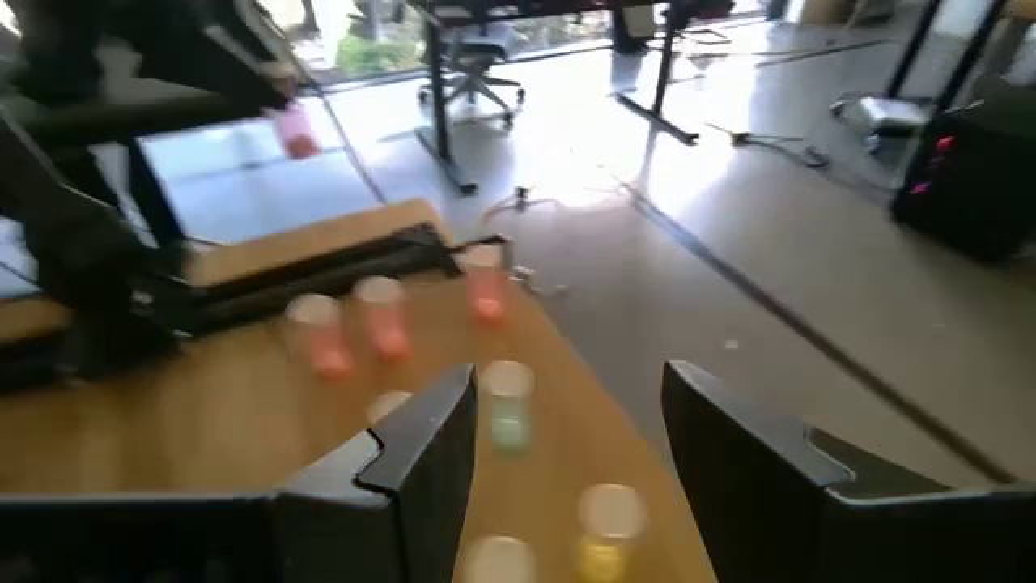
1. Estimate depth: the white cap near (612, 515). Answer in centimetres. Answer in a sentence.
Measured from the camera, the white cap near (612, 515) is 23.9 cm away.
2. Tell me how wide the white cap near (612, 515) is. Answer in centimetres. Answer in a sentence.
Side to side, the width of the white cap near (612, 515) is about 3.0 cm.
